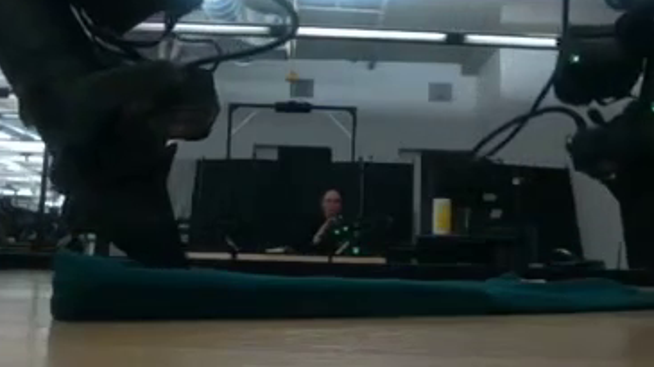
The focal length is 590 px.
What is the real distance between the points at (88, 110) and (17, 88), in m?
0.11
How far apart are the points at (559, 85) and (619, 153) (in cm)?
14.0
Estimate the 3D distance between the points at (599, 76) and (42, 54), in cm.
45.4
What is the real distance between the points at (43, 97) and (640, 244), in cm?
45.6
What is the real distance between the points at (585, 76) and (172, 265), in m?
0.41
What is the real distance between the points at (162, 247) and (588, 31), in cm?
44.3
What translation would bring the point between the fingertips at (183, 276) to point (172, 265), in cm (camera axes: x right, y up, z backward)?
-0.5, 0.7, 0.6
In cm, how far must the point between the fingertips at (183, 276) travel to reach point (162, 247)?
2.3
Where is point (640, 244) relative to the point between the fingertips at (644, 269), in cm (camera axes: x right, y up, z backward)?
-1.0, 2.3, 1.4
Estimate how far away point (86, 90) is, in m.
0.28
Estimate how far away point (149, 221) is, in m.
0.35
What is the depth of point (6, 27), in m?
0.34
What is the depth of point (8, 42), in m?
0.34
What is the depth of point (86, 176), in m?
0.36
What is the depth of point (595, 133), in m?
0.46
